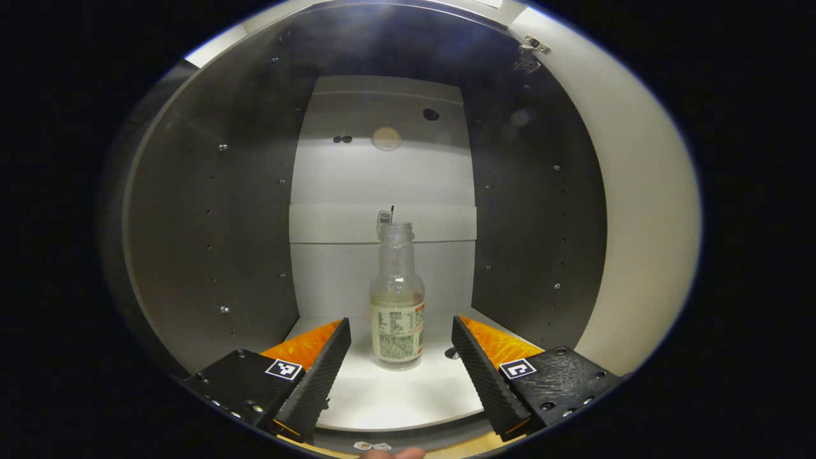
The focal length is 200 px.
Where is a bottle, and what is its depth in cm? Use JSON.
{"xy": [398, 289], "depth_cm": 19.5}
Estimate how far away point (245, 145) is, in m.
0.150
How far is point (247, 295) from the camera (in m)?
0.164
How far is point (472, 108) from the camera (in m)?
0.354
